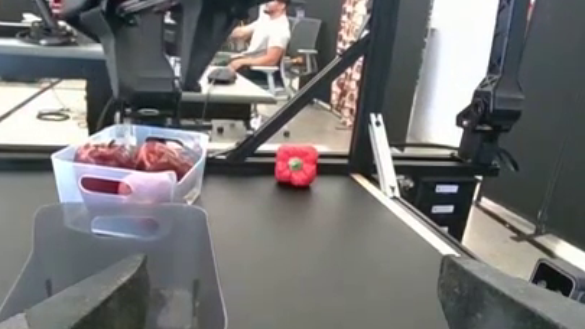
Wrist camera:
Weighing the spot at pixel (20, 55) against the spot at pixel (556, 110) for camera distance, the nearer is the spot at pixel (20, 55).
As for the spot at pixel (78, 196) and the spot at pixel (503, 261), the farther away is the spot at pixel (503, 261).
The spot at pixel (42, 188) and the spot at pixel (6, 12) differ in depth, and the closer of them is the spot at pixel (42, 188).
